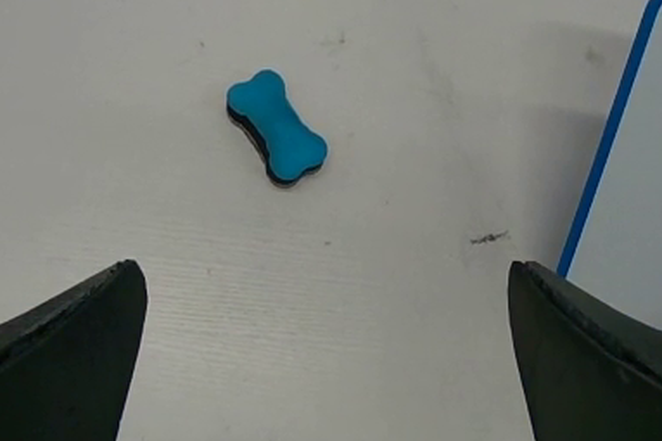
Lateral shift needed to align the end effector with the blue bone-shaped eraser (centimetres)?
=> 4.5 centimetres left, roughly.
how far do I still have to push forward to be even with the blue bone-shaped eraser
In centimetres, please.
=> About 22.1 centimetres along the axis.
